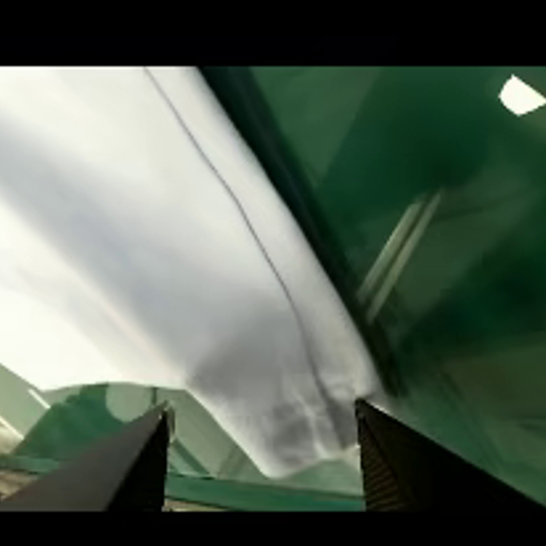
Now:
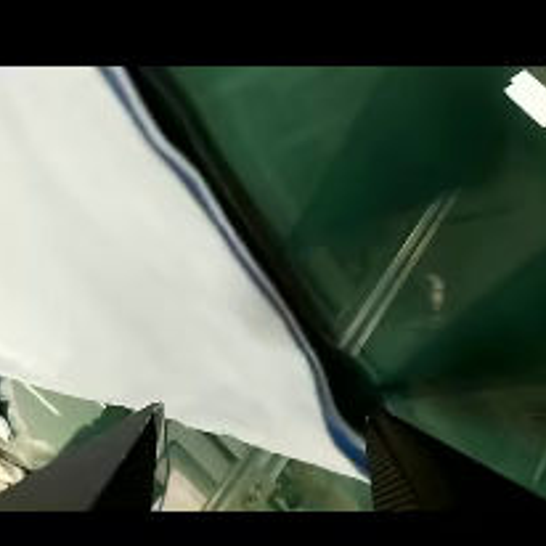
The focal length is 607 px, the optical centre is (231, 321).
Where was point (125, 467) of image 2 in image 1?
on the gripper
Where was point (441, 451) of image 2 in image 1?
on the gripper
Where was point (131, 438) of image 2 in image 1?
on the gripper
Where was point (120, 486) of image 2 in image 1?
on the gripper
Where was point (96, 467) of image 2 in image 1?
on the gripper
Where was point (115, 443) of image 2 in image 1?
on the gripper
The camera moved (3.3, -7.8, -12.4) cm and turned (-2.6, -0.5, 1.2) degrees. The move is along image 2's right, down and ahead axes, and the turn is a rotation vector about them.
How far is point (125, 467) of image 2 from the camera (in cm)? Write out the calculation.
Match in image 1: it moves with the camera, so can't triangulate
Estimated depth ≈ 13.3 cm
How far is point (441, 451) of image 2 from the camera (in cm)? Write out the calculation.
Match in image 1: it moves with the camera, so can't triangulate
Estimated depth ≈ 12.8 cm
